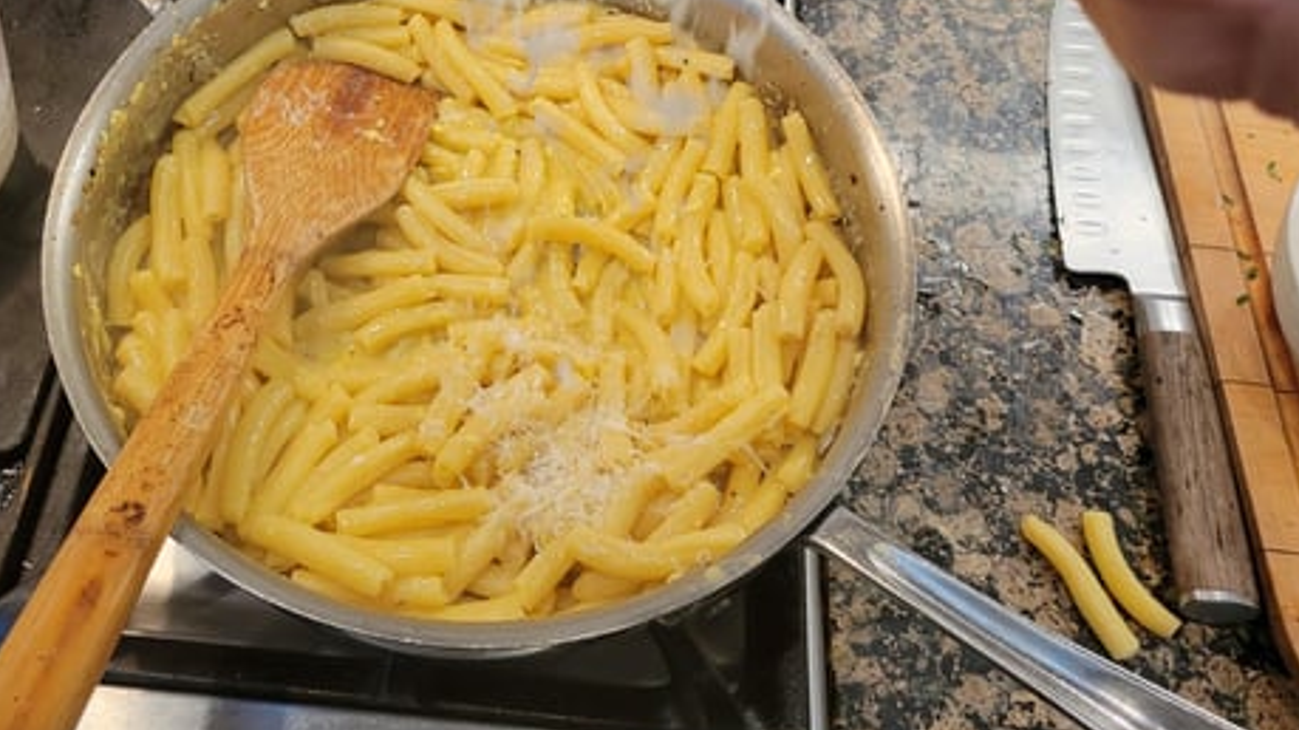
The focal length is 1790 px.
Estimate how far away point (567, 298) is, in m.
0.627
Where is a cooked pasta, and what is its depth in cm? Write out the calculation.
Pixel: (513, 318)
Edge pixels: (111, 380), (853, 261)
Apparent span = √((853 − 111)² + (380 − 261)²) = 751 px
Actual span ≈ 26.0 cm
Distance from the camera = focal length × actual span ÷ apparent span = 1790 × 26.0 ÷ 751 = 62.0 cm
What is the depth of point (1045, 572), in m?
0.587
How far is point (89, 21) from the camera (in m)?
0.697
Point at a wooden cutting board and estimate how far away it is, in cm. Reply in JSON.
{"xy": [1272, 389], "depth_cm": 60.9}
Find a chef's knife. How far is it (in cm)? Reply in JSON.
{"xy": [1161, 301], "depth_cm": 63.6}
